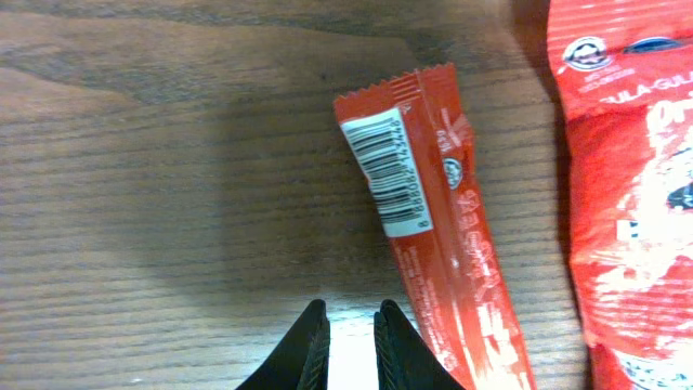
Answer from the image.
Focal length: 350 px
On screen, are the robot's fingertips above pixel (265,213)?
No.
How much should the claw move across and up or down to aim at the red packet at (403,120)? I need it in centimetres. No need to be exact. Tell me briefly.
Adjust 1 cm right and 5 cm up.
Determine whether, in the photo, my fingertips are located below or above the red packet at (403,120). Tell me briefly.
In the photo, the fingertips are below the red packet at (403,120).
